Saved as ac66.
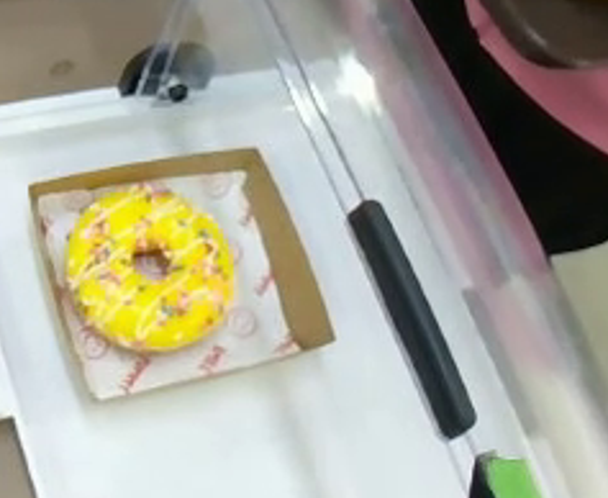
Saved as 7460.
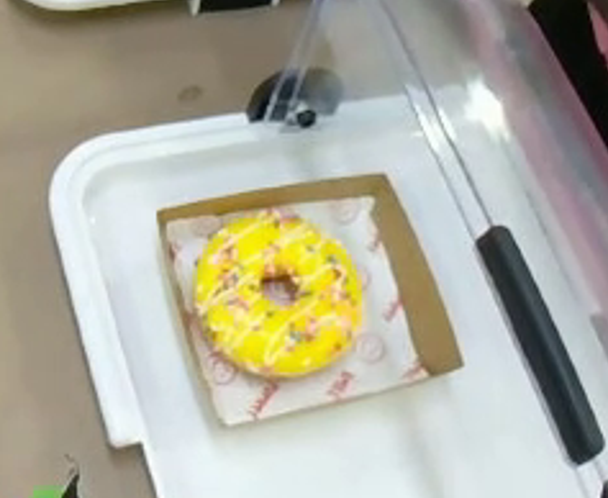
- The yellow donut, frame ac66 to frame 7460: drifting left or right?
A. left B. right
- B
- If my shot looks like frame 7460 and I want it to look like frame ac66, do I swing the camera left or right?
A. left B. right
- B
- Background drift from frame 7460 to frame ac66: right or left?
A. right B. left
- B
